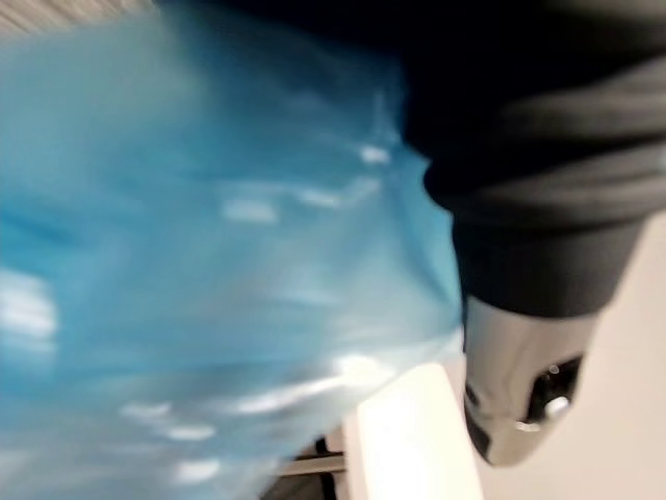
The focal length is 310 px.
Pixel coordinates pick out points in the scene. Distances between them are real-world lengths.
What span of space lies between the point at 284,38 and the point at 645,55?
4.26 inches

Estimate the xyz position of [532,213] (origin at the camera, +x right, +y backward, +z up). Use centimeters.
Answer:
(4.0, -6.6, 0.9)

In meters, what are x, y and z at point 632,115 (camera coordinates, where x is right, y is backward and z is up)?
(0.088, -0.095, 0.043)

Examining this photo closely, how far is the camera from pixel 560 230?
6.9 centimetres

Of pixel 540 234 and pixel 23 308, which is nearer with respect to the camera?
pixel 540 234

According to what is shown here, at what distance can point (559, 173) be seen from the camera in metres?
0.07

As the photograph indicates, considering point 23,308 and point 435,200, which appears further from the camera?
point 23,308

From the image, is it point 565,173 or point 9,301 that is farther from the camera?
point 9,301

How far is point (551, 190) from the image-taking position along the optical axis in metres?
0.07

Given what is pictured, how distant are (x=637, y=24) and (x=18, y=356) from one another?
0.861 ft

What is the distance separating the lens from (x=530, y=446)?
145 mm

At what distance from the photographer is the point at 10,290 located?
14.4cm

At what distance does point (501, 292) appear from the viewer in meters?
0.08

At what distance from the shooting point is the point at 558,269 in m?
0.07

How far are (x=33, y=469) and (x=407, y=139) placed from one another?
0.797ft

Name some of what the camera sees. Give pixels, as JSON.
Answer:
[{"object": "bag", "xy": [209, 260]}]

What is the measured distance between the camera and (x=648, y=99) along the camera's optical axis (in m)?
0.09

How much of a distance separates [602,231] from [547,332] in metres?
0.03
